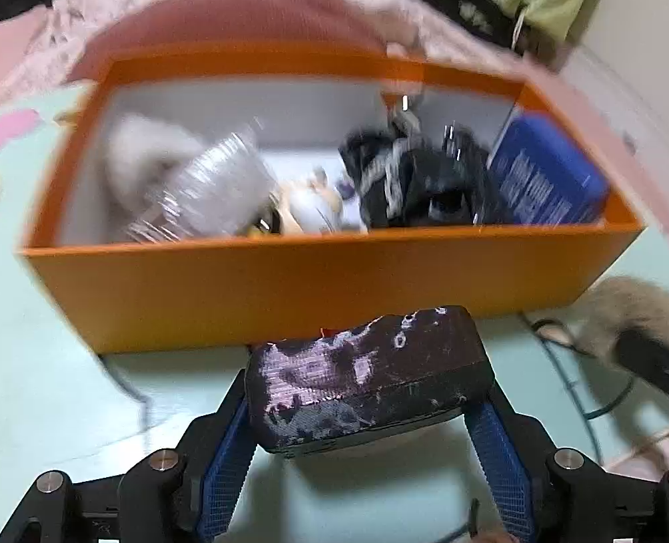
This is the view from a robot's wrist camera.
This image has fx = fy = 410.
z offset the point at (563, 11) from the point at (120, 43): 0.46m.
extra depth of the point at (258, 64) over the point at (415, 491): 0.05m.
camera-to-point at (522, 351) distance: 0.18m.
distance from the point at (303, 490) to the point at (522, 351): 0.12m.
